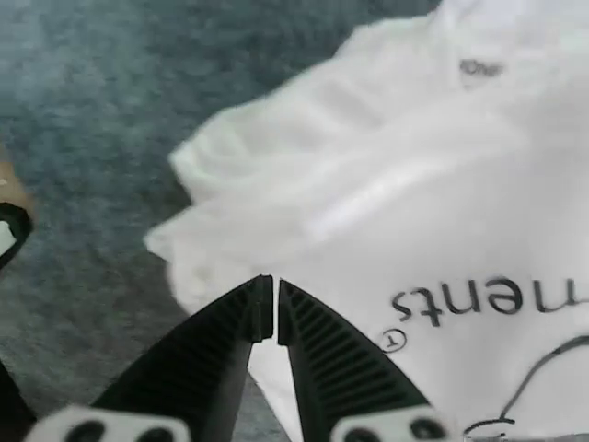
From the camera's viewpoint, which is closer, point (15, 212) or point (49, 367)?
point (15, 212)

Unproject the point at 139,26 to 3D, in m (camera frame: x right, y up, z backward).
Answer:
(-0.050, 0.059, -0.126)

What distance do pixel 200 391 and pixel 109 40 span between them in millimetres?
107

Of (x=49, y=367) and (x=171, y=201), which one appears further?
(x=49, y=367)

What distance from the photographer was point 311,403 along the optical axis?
8.5 centimetres

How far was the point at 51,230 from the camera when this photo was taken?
166 millimetres

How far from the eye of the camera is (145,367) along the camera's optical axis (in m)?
0.088

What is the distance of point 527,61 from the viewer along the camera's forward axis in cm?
12.5

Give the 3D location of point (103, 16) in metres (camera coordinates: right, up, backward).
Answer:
(-0.060, 0.062, -0.125)

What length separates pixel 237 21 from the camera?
12.4cm

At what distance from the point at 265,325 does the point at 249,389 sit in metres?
0.104

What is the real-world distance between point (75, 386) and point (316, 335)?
0.172m

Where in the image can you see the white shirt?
[442, 184]

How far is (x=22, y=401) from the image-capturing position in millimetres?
223

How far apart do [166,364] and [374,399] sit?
0.045m

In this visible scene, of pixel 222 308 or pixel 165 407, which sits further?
pixel 222 308

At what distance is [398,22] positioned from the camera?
0.397ft

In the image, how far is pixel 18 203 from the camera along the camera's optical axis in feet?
0.535
